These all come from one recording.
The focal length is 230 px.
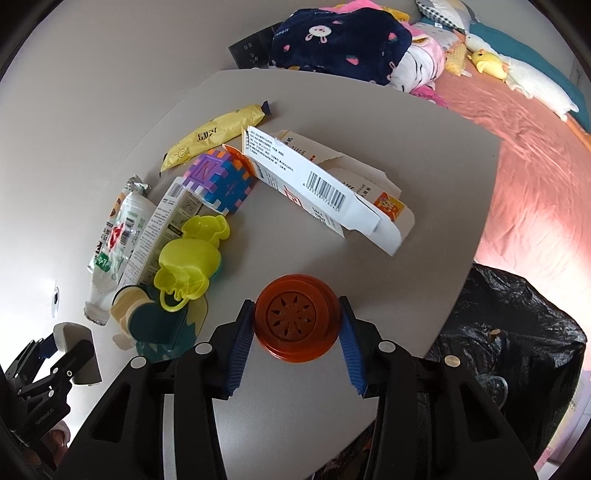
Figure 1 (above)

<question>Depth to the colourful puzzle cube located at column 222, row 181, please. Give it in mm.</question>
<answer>155</answer>
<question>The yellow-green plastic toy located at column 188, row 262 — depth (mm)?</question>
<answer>141</answer>
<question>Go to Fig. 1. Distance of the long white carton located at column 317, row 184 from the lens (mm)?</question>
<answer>118</answer>
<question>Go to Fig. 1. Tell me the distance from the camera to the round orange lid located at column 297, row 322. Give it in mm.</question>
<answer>97</answer>
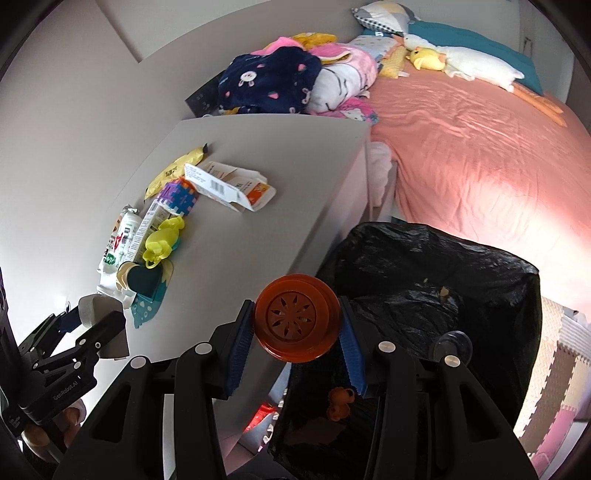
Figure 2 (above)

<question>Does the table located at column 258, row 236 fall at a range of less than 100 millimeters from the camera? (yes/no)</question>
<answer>No.</answer>
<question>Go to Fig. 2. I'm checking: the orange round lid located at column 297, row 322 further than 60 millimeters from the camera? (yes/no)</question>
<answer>Yes.</answer>
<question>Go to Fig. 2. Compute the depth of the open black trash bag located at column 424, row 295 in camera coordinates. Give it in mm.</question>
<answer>407</answer>
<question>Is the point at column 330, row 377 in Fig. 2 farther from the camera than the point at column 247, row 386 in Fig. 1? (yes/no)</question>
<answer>Yes.</answer>
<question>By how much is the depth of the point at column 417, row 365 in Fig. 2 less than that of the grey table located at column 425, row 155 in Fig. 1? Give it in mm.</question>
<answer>92</answer>
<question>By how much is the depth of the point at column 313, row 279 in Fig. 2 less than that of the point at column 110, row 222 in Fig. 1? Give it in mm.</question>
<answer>92</answer>
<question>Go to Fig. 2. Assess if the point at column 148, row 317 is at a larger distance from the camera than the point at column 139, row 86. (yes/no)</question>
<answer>No.</answer>
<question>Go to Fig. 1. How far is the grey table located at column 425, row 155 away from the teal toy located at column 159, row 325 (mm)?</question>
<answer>254</answer>
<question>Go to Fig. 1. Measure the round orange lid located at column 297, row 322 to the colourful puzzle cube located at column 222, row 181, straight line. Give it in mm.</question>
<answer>114</answer>
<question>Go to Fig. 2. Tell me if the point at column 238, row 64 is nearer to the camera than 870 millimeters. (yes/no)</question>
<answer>Yes.</answer>
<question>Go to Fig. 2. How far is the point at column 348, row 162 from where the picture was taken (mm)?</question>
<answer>250</answer>
